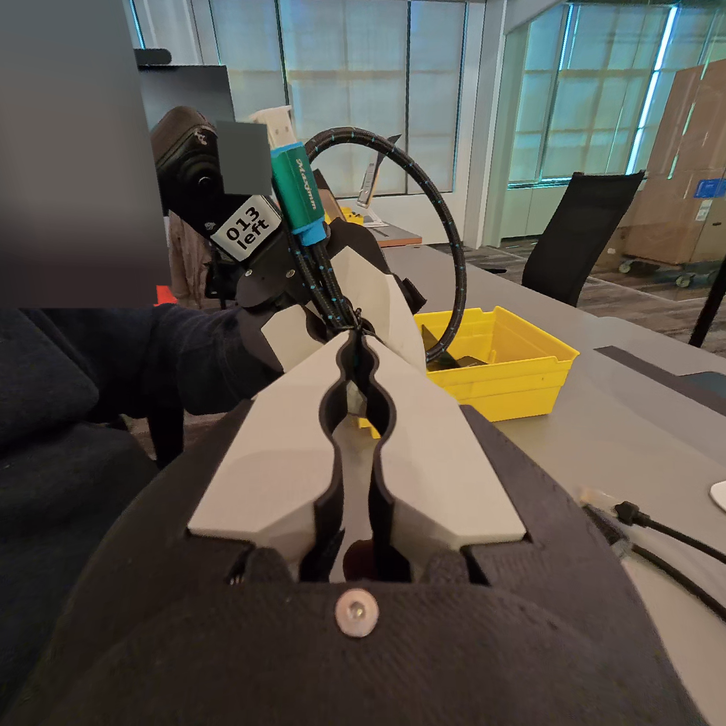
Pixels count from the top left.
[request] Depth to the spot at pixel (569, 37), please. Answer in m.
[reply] 4.49m
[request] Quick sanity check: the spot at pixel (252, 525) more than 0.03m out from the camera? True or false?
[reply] true
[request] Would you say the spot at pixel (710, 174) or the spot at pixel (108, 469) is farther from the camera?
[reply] the spot at pixel (710, 174)
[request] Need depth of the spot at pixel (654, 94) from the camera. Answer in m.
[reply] 4.67m
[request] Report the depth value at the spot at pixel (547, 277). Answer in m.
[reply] 1.37m
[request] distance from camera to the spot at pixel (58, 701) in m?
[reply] 0.04m
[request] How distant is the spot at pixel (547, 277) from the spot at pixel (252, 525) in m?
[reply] 1.53m
